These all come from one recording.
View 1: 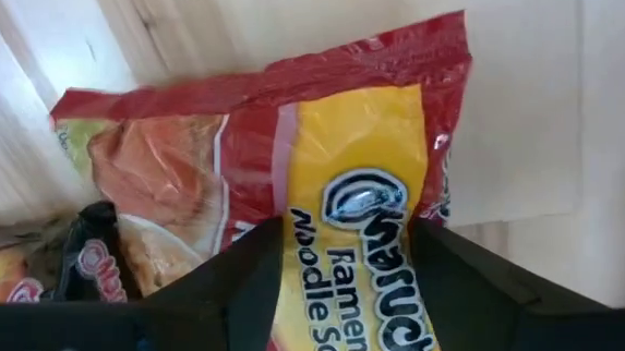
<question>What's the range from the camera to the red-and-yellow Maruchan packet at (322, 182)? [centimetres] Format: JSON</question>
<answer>{"result_cm": 8.9}</answer>
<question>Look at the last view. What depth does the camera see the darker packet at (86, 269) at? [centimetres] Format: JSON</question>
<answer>{"result_cm": 11.2}</answer>
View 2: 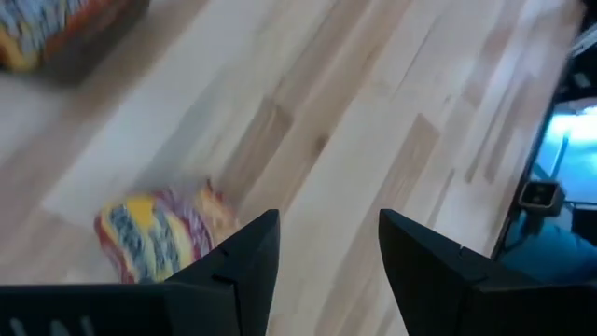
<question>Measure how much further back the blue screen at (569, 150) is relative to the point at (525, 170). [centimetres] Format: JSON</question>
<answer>{"result_cm": 156.4}</answer>
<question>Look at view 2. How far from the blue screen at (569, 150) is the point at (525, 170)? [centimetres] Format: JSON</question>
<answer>{"result_cm": 215.6}</answer>
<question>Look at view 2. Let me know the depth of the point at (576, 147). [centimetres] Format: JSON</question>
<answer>{"result_cm": 210.1}</answer>
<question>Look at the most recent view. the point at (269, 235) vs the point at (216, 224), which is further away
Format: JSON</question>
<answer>{"result": "point at (216, 224)"}</answer>
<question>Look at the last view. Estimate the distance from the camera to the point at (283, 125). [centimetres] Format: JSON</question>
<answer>{"result_cm": 31.1}</answer>
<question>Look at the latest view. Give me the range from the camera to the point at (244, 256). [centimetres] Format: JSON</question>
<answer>{"result_cm": 7.0}</answer>
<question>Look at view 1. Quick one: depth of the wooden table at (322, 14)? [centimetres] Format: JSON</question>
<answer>{"result_cm": 9.3}</answer>
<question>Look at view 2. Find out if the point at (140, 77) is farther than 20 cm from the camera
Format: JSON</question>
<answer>{"result": true}</answer>
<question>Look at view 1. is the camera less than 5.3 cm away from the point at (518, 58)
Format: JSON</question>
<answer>{"result": false}</answer>
